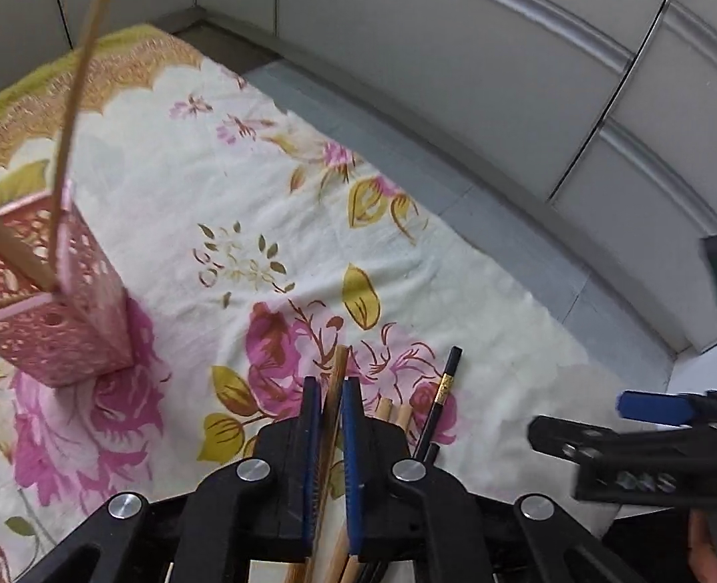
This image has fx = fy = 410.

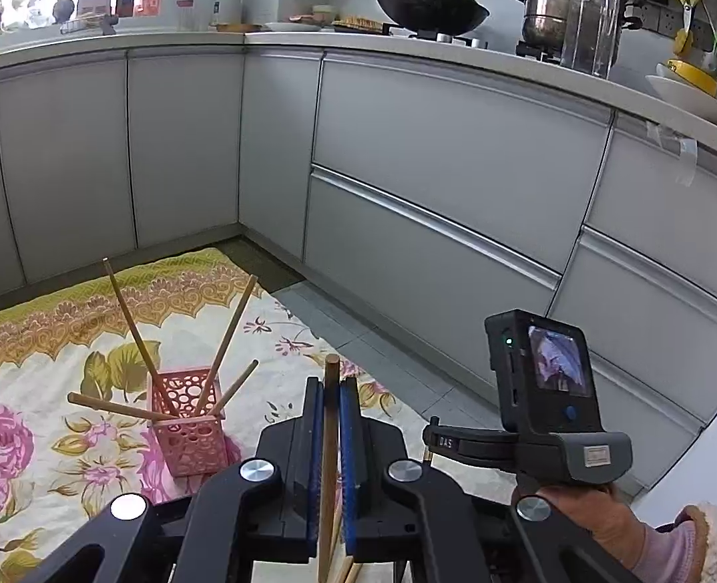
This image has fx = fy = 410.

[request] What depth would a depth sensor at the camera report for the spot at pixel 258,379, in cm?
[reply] 54.5 cm.
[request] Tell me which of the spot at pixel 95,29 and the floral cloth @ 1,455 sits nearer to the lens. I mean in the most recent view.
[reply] The floral cloth @ 1,455.
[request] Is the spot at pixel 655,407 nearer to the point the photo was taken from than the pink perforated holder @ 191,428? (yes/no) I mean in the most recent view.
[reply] No.
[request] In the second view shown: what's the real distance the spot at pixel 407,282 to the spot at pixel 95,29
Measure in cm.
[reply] 141.3 cm.
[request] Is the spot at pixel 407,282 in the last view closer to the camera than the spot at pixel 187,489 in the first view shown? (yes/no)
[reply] No.
